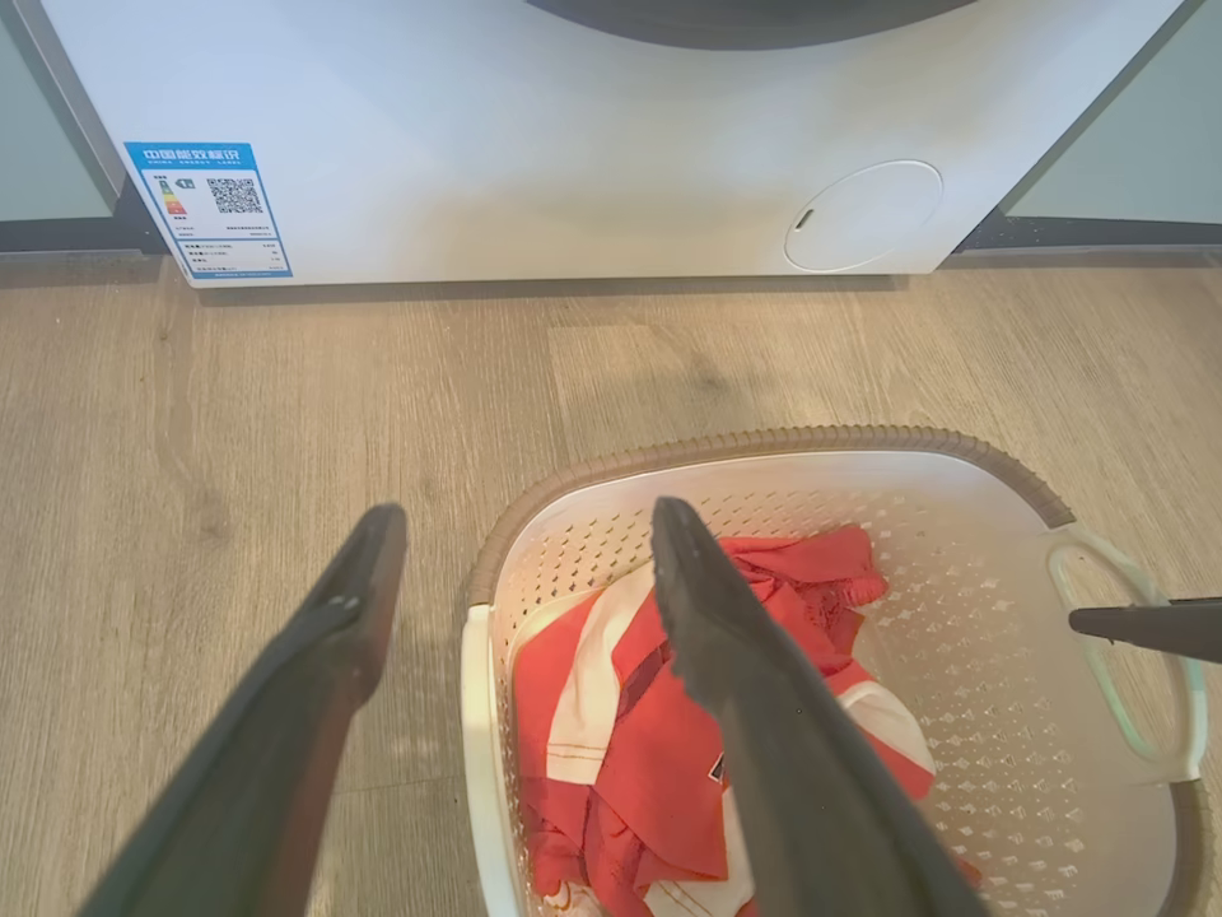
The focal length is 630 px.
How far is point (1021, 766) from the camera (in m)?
0.303
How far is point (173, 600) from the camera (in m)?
0.370
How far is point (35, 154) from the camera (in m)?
0.334
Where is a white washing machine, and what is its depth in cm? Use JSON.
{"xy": [560, 129], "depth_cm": 35.0}
